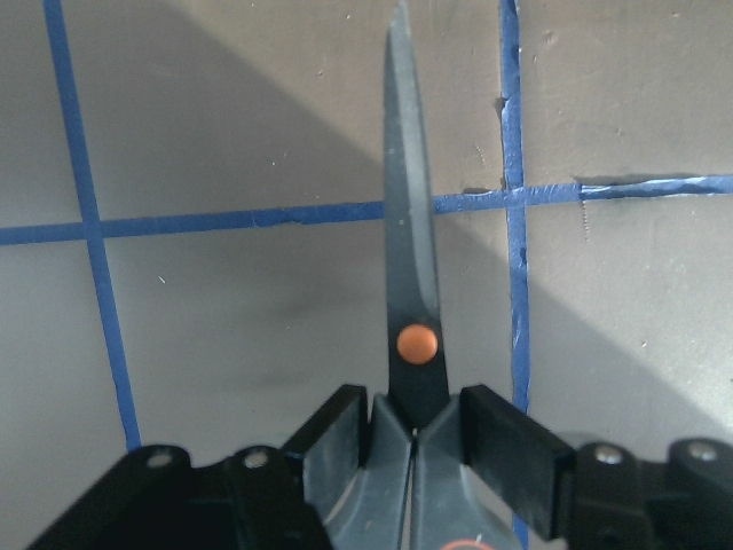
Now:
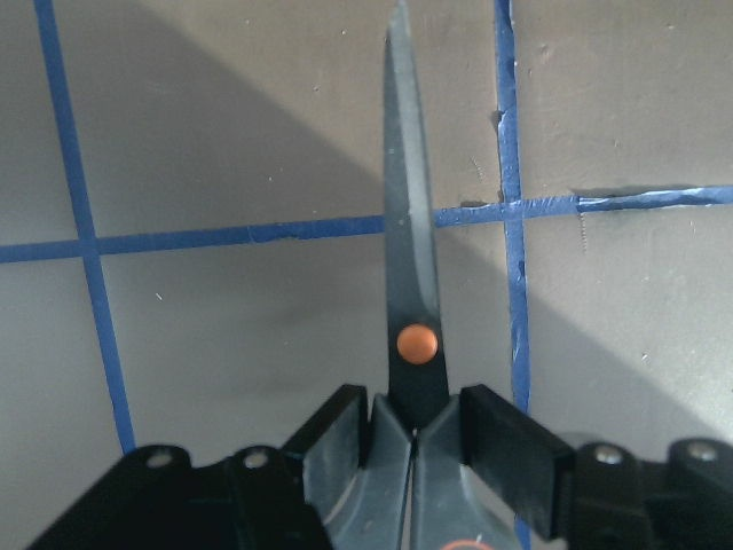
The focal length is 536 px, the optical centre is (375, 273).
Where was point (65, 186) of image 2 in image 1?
[70, 168]
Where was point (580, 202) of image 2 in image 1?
[582, 189]
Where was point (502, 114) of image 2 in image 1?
[505, 100]
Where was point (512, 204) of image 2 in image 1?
[514, 191]
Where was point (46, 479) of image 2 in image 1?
[49, 460]
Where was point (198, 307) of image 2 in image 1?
[201, 291]
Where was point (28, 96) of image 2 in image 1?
[33, 78]
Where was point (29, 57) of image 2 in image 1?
[34, 39]
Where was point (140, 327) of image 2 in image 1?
[143, 310]
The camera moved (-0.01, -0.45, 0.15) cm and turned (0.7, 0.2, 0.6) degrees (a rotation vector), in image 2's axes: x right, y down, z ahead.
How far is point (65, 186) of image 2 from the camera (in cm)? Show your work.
Match in image 1: (70, 168)
Lens distortion: small
Corrected for the turn = (70, 168) rotated by (-0.7, -0.2, -0.6) degrees = (67, 178)
Disparity in y = 178 - 186 = -8 px, too small to triangulate
Estimated depth ~ 29.5 cm
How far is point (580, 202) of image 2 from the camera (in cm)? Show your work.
Match in image 1: (582, 189)
Lens distortion: small
Corrected for the turn = (582, 189) rotated by (-0.7, -0.2, -0.6) degrees = (579, 194)
Disparity in y = 194 - 202 = -8 px, too small to triangulate
Estimated depth ~ 29.4 cm
